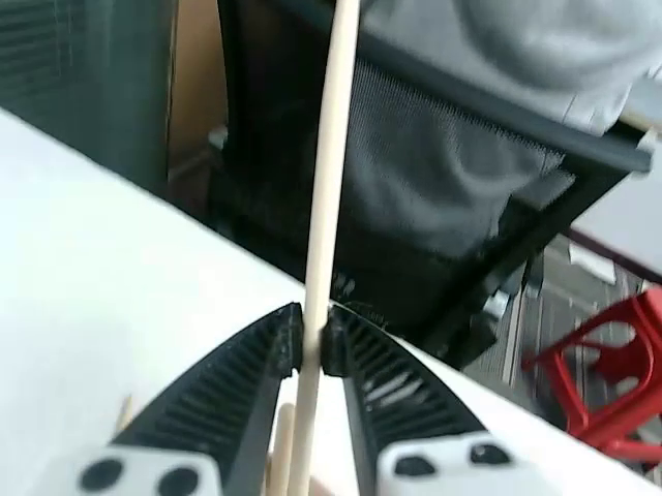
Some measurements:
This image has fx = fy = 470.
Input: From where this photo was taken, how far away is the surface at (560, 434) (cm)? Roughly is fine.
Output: Around 38 cm.
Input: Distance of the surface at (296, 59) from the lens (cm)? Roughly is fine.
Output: Around 50 cm.
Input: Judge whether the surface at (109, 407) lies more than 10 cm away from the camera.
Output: Yes.
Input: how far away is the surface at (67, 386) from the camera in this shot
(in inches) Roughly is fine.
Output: Around 11 in.
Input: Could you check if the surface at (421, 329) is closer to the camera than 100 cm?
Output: Yes.
